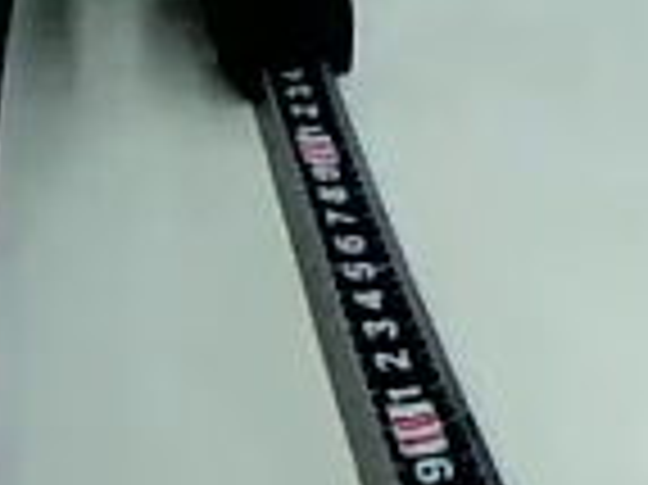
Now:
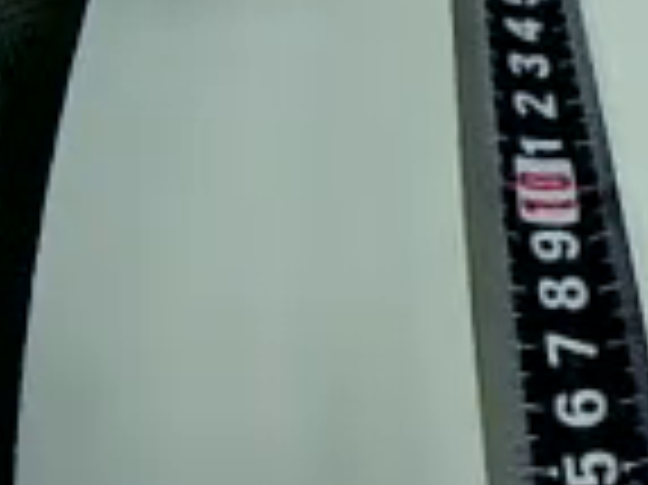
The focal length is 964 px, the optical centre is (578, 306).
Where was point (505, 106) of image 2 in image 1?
[368, 366]
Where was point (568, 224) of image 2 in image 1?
[441, 451]
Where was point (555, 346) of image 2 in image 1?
out of view
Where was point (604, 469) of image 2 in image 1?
out of view
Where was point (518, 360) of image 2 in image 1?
out of view
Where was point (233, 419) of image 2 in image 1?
out of view
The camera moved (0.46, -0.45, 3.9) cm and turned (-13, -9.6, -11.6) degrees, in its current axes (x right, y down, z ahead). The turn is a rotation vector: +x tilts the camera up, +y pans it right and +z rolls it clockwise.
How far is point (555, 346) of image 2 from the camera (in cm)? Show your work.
Same point in image 1: out of view, so can't triangulate
Estimated depth ~ 15.2 cm
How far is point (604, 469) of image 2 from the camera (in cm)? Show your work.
Same point in image 1: out of view, so can't triangulate
Estimated depth ~ 14.3 cm
